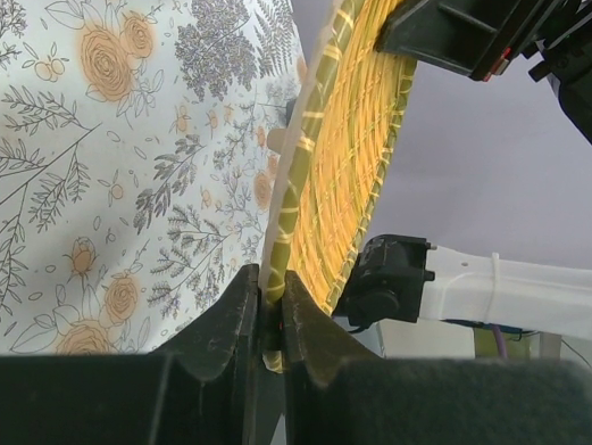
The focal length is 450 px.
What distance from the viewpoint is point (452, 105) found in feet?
2.11

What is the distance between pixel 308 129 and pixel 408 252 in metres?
0.38

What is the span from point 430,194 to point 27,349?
63.9 centimetres

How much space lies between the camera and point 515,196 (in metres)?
0.69

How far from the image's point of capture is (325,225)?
20.5cm

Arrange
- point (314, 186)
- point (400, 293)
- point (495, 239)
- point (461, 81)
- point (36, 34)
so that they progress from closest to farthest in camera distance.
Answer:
point (314, 186)
point (36, 34)
point (400, 293)
point (461, 81)
point (495, 239)

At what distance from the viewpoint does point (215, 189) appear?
0.37 meters

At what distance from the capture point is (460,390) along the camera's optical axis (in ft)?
0.11

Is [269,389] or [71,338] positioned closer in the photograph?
[71,338]

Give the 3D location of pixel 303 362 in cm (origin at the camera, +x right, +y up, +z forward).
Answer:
(0.1, -2.3, 7.3)

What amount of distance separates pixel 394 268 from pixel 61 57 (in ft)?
1.09

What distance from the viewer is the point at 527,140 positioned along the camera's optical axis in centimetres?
64.1

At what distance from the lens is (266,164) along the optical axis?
471 mm

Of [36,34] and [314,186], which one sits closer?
[314,186]

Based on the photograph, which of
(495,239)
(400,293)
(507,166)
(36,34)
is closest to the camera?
(36,34)

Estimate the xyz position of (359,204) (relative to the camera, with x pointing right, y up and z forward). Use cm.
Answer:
(3.5, 1.0, 24.7)

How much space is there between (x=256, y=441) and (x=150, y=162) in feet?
0.91

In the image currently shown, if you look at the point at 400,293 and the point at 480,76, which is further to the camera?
the point at 400,293

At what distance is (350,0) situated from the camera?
106 mm

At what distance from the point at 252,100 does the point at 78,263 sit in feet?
0.88

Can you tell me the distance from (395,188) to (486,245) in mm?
179

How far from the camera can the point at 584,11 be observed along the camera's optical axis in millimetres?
290

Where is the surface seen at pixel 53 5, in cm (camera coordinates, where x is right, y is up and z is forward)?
(-12.9, 11.5, 22.9)
